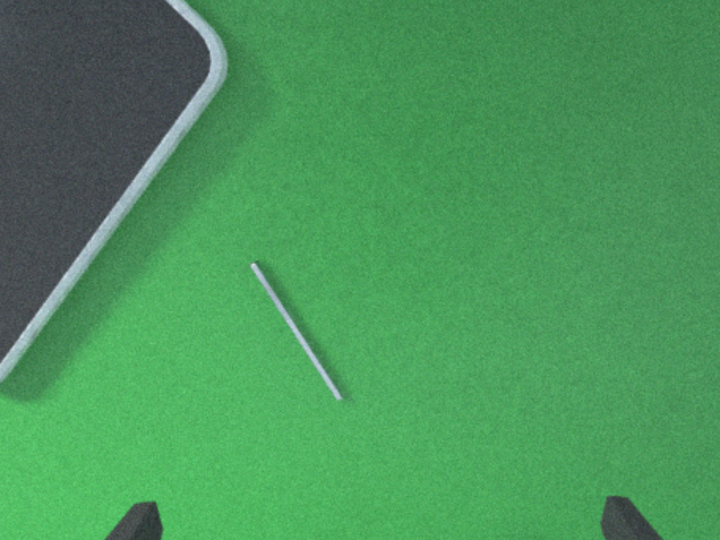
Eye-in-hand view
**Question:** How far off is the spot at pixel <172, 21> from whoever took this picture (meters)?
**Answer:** 0.126

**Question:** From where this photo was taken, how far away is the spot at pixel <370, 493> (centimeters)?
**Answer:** 18.1

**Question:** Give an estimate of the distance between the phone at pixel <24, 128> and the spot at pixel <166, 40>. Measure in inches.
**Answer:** 1.8

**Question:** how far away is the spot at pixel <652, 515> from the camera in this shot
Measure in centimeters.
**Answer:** 17.6

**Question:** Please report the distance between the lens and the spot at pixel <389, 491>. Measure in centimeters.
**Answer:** 18.0

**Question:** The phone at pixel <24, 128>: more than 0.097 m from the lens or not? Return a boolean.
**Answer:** True

